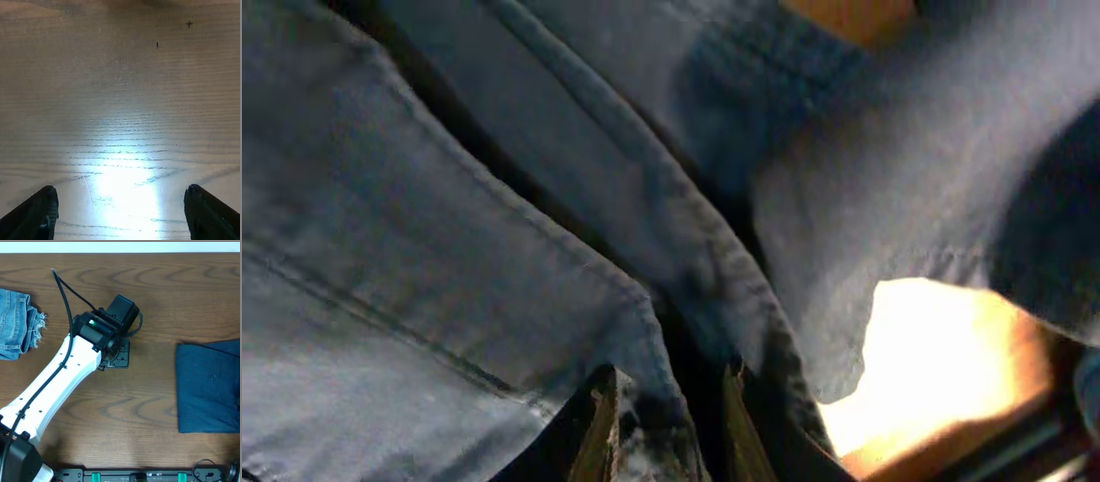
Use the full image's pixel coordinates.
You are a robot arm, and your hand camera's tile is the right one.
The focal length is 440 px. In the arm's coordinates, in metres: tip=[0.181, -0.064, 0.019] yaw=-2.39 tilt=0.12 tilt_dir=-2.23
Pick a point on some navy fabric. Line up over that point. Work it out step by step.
Navy fabric: at (659, 362)
Spot straight below the gripper: (656, 338)
Gap right in the image ≈ 0.001 m
Gap up in the image ≈ -0.005 m
Image right, in the arm's axes = (cos(yaw), sin(yaw)) = (cos(-2.39), sin(-2.39)) = (-0.731, -0.683)
Image up, in the arm's axes = (-sin(yaw), cos(yaw)) = (0.683, -0.731)
Move = gap right × image right + gap up × image up = 0.001 × (-0.731, -0.683) + (-0.005) × (0.683, -0.731) = (-0.004, 0.003) m
New position = tip + move = (0.181, -0.064) + (-0.004, 0.003) = (0.177, -0.061) m
Distance to move = √((-0.004)² + 0.003²) = 0.005 m
Lined up to begin with (within 0.02 m)? 0.005 < 0.02, so yes
